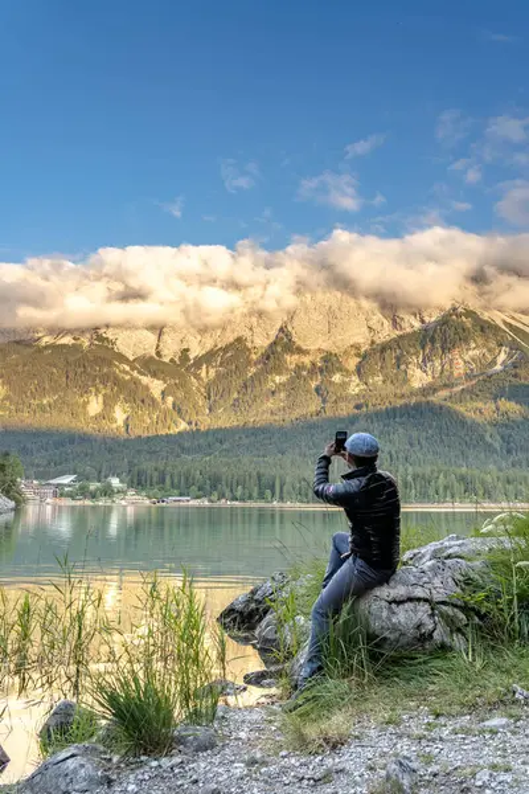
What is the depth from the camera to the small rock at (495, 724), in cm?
643.8
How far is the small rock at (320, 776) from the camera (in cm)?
574.2
